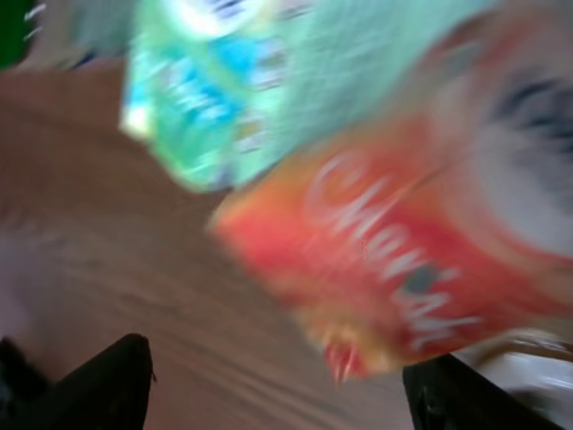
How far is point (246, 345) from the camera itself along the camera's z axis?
0.192 meters

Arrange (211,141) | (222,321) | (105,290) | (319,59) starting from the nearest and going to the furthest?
(319,59) < (211,141) < (222,321) < (105,290)

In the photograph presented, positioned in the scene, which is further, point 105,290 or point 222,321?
point 105,290

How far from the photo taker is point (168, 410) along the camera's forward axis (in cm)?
26.2

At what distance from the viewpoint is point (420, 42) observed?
0.087m

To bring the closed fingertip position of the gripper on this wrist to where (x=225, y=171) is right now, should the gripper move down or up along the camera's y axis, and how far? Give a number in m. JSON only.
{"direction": "up", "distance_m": 0.049}

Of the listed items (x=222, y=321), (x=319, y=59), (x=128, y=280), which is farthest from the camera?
(x=128, y=280)

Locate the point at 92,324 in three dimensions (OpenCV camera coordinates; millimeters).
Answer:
(-150, 84, 295)

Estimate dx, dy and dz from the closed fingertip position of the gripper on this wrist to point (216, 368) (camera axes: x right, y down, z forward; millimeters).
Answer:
(-37, 50, 119)

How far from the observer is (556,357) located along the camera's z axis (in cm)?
11.1

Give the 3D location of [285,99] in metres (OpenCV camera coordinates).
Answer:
(0.000, -0.031, 0.106)

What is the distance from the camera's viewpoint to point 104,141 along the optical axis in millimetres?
213

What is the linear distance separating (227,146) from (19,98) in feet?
0.714

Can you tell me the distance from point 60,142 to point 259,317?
0.567 feet

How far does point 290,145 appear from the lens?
4.26 inches

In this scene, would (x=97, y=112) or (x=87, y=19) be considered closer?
(x=87, y=19)

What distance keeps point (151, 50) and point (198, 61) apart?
2.1cm

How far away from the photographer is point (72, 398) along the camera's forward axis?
6.2 centimetres

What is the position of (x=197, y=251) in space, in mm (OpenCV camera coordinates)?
(-44, 18, 193)

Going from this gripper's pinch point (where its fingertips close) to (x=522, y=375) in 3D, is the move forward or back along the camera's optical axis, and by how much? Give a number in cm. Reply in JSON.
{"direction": "forward", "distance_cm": 2.3}

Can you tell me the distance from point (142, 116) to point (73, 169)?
0.434ft

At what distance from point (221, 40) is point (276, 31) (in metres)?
0.019

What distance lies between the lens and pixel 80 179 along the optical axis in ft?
0.791

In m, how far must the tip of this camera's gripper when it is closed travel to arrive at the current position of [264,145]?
0.057

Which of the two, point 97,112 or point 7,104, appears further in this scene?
point 7,104

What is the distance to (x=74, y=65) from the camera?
13.0 centimetres

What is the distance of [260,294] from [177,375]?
108 mm
